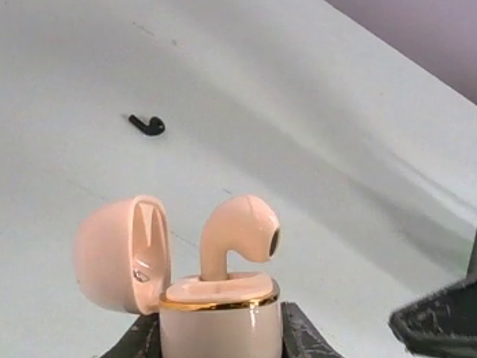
the lid @ (120, 241) est. width: 18 mm
straight-line distance the earbud @ (241, 227) to the lid @ (120, 241): 40 mm
the lid @ (120, 241) depth (from camera): 101 mm
